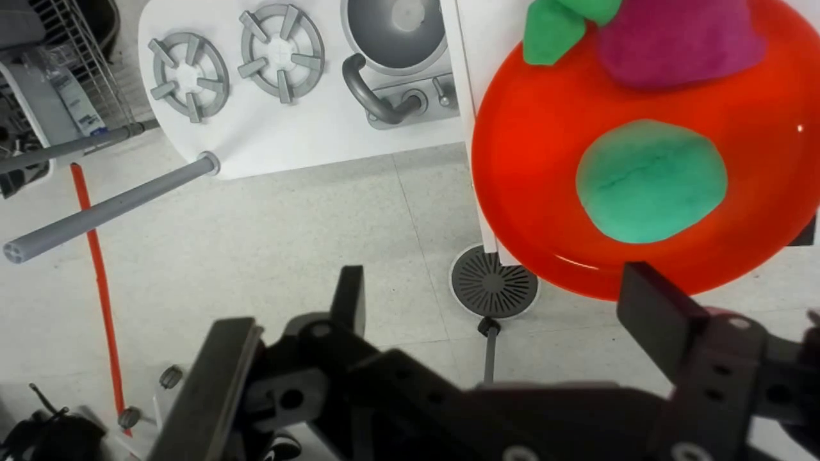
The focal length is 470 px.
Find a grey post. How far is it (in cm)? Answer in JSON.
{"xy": [114, 208], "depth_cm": 62.1}
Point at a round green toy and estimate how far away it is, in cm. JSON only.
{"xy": [654, 182], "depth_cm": 22.0}
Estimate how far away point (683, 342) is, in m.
0.127
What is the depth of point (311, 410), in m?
0.114
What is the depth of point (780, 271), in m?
1.018
